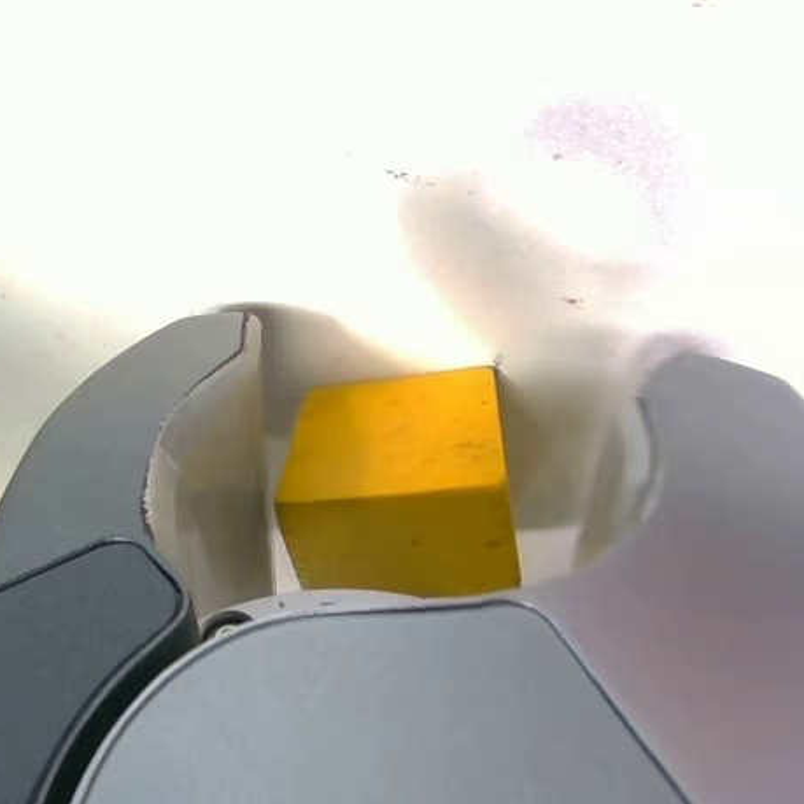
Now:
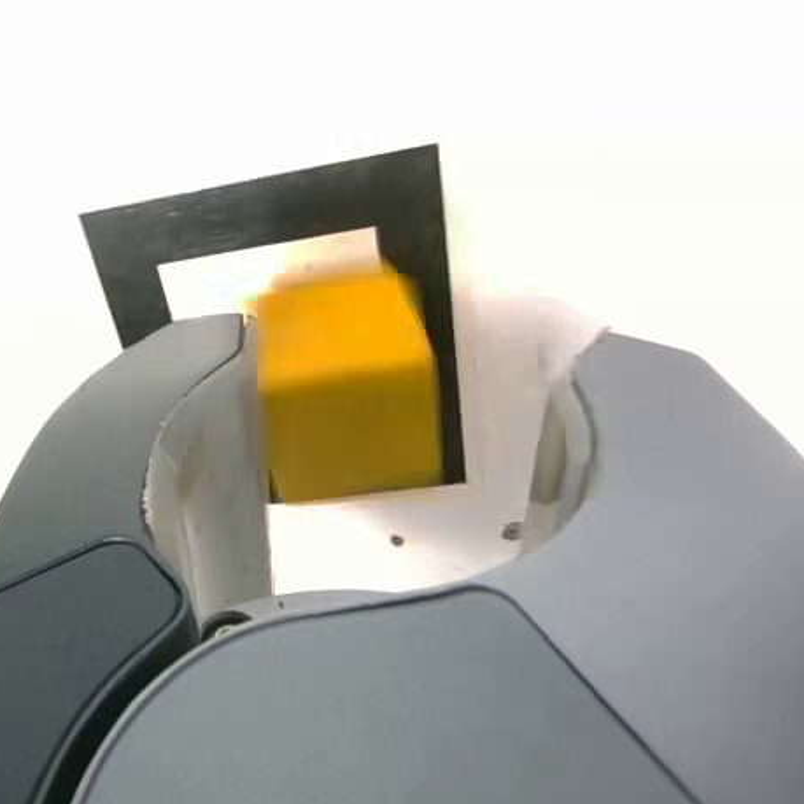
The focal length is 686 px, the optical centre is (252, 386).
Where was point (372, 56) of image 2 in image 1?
out of view
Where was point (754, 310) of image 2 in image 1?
out of view
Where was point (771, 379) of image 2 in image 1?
out of view
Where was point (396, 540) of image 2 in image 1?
out of view
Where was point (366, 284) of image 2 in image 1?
moved
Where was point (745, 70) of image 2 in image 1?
out of view
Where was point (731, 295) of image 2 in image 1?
out of view
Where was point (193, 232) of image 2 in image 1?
out of view
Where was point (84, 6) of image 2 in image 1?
out of view
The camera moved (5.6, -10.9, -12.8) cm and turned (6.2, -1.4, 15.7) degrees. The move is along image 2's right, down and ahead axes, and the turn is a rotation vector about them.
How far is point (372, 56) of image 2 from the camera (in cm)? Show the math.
Match in image 1: out of view, so can't triangulate
Depth ≈ 16.3 cm
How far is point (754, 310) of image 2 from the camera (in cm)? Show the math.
Match in image 1: out of view, so can't triangulate
Depth ≈ 18.4 cm
